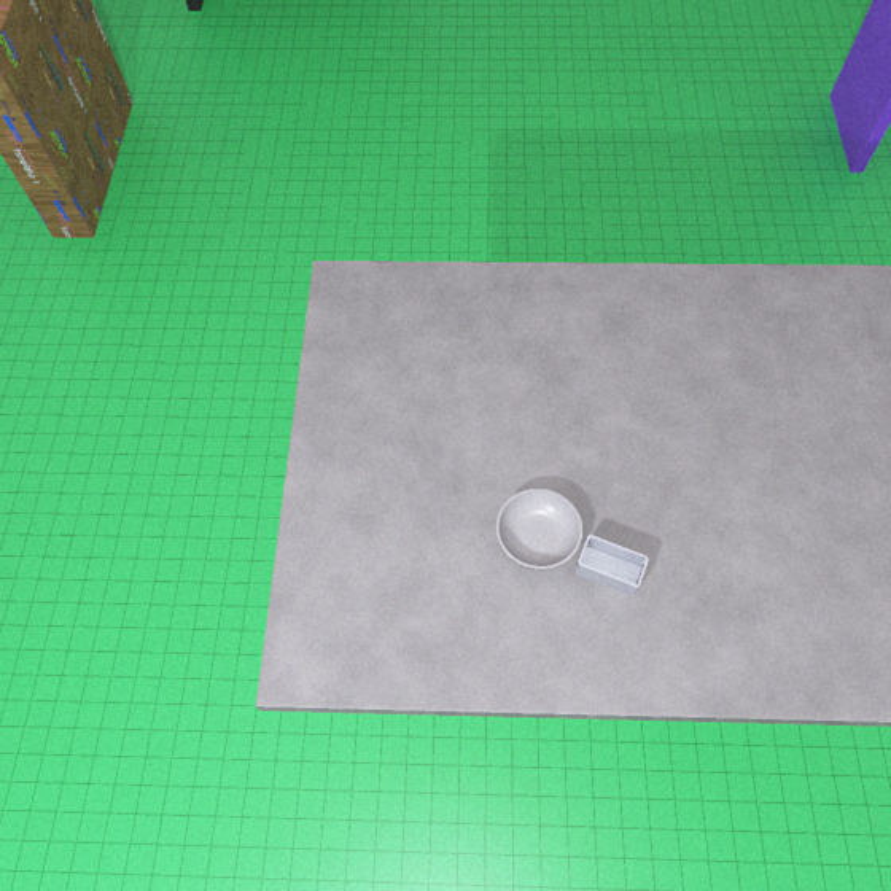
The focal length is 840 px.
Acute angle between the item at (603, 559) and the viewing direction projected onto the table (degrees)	64°
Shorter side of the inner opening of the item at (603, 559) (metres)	0.035 meters
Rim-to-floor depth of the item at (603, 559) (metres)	0.030 meters
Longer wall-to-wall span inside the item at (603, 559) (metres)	0.067 meters
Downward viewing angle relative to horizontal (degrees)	62°
